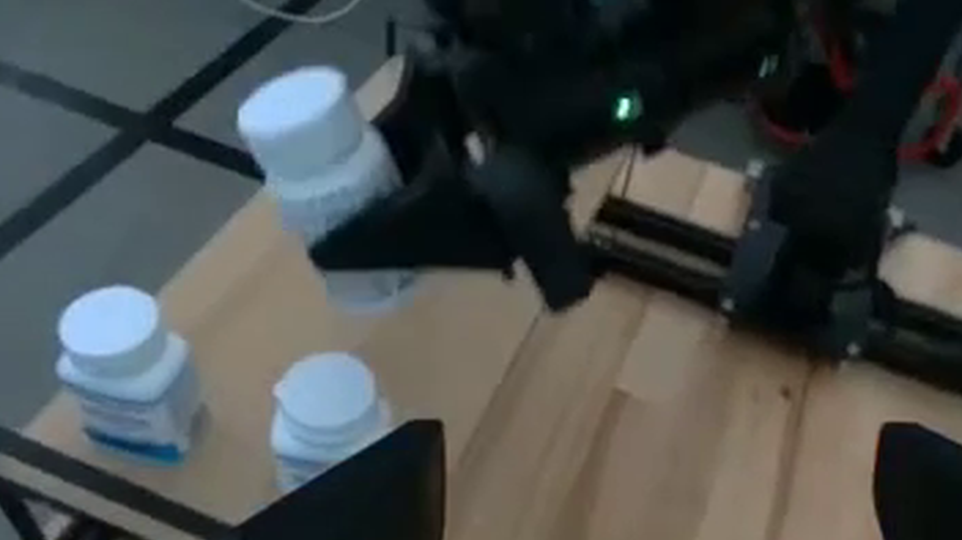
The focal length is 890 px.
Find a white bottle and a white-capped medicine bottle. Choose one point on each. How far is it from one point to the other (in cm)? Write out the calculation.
White bottle: at (124, 365), depth ≈ 37.1 cm
White-capped medicine bottle: at (330, 407), depth ≈ 36.1 cm
Offset in the image plane ≈ 9.1 cm
Depth offset = 37.1 - 36.1 = 1.0 cm
Distance = √(offset in the image plane² + depth offset²) = √(9.1² + 1.0²) = 9.2 cm
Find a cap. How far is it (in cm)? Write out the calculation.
Pixel: (300, 119)
Edge pixels: (250, 148), (351, 98)
Size in pixels = √((351 - 250)² + (148 - 98)²) = 113 px
Physical size ≈ 4.0 cm
Depth = focal length · physical size / size in pixels = 890 · 4.0 / 113 = 31.5 cm
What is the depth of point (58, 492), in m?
0.390
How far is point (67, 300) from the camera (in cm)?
173.1
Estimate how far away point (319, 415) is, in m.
0.357
